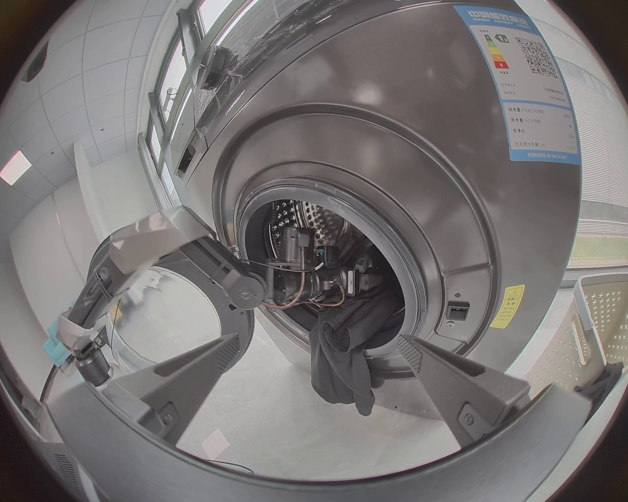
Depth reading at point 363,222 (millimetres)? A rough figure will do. 145
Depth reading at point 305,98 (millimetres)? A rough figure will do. 109
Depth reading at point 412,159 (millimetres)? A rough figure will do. 98
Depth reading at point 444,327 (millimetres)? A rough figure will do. 150
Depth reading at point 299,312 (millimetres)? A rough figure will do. 381
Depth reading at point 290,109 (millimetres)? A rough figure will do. 121
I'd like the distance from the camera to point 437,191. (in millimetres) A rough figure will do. 100
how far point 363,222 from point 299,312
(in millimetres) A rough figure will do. 300
